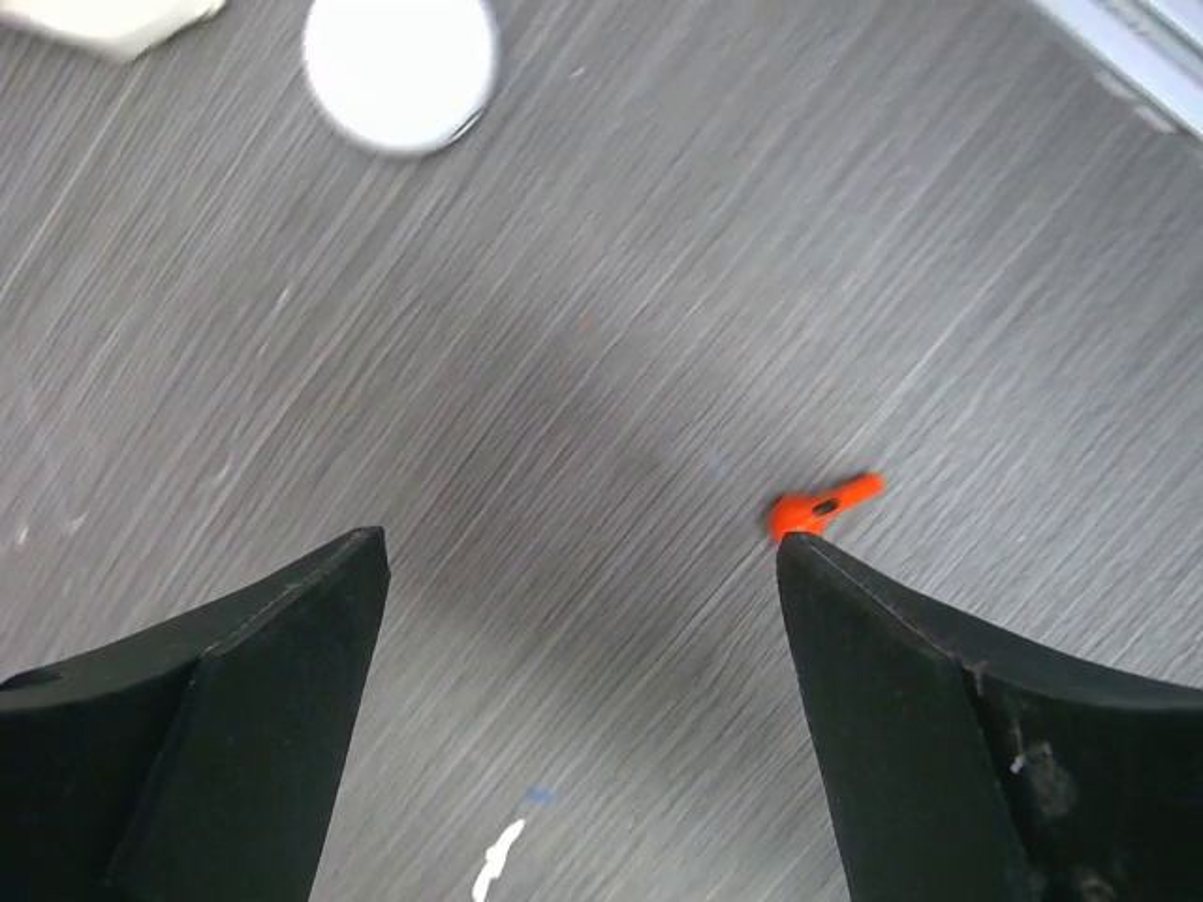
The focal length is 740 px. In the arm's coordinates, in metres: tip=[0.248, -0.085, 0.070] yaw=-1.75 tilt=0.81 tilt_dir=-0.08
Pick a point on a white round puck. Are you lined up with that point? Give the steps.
White round puck: pixel (403, 70)
Going straight down, the gripper lands at: (606, 505)
Error right in the picture ~ -0.051 m
Error up in the picture ~ 0.114 m
Picture right, in the arm's axes = (cos(yaw), sin(yaw)) = (cos(-1.75), sin(-1.75)) = (-0.178, -0.984)
Picture up, in the arm's axes = (-sin(yaw), cos(yaw)) = (0.984, -0.178)
Move = error right * picture right + error up * picture up = -0.051 * (-0.178, -0.984) + 0.114 * (0.984, -0.178) = (0.121, 0.030) m
Target = tip + move = (0.248, -0.085) + (0.121, 0.030) = (0.369, -0.055) m
Length of the move = sqrt(0.121**2 + 0.030**2) = 0.125 m
Lined up (within 0.02 m)? 0.125 >= 0.02, so no
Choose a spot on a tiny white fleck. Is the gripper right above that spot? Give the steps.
Tiny white fleck: pixel (495, 855)
Going straight down, the gripper lands at: (606, 505)
Error right in the picture ~ -0.035 m
Error up in the picture ~ -0.110 m
Picture right, in the arm's axes = (cos(yaw), sin(yaw)) = (cos(-1.75), sin(-1.75)) = (-0.178, -0.984)
Picture up, in the arm's axes = (-sin(yaw), cos(yaw)) = (0.984, -0.178)
Move = error right * picture right + error up * picture up = -0.035 * (-0.178, -0.984) + (-0.110) * (0.984, -0.178) = (-0.102, 0.054) m
Target = tip + move = (0.248, -0.085) + (-0.102, 0.054) = (0.146, -0.031) m
Length of the move = sqrt((-0.102)**2 + 0.054**2) = 0.115 m
Lined up (within 0.02 m)? 0.115 >= 0.02, so no
